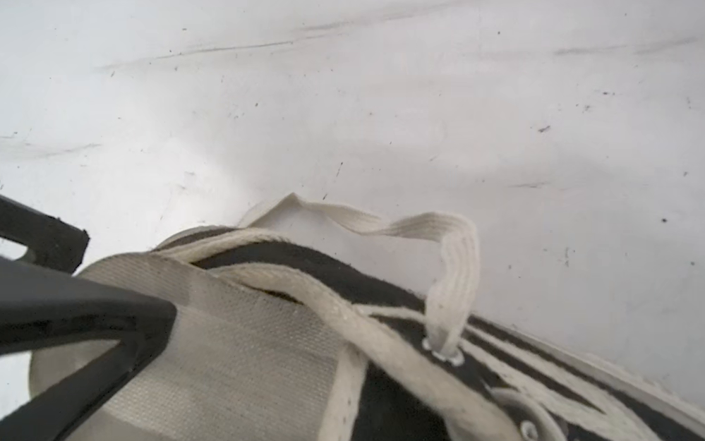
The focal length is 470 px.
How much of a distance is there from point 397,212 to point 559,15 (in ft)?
0.32

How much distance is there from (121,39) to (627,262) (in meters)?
0.29

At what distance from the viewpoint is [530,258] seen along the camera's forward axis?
180 millimetres

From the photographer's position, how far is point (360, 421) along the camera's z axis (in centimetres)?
9.8

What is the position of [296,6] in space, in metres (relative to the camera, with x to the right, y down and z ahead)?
(-0.030, -0.101, 0.254)

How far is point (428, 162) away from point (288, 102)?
0.08 metres

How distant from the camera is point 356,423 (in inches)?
3.86

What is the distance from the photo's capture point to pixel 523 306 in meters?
0.17

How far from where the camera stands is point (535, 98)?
199 mm

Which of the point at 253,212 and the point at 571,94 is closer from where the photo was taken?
the point at 571,94

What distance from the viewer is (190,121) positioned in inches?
9.88

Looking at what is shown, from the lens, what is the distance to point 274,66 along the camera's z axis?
246mm

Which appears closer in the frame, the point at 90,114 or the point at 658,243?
the point at 658,243

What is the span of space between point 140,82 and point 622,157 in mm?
242

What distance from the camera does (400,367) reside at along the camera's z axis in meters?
0.10

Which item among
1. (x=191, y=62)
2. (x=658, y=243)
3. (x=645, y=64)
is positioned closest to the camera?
(x=658, y=243)

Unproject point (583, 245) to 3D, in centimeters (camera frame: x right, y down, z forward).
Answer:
(8.2, 0.9, 17.6)

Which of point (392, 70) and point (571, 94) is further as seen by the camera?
point (392, 70)

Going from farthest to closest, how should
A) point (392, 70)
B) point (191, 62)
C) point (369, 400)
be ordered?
point (191, 62), point (392, 70), point (369, 400)

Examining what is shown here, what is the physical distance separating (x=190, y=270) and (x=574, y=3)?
0.595ft

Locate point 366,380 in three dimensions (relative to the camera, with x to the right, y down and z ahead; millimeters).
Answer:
(3, 33, 103)

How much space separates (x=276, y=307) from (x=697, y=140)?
15.7 centimetres

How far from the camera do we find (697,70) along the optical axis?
18.5cm
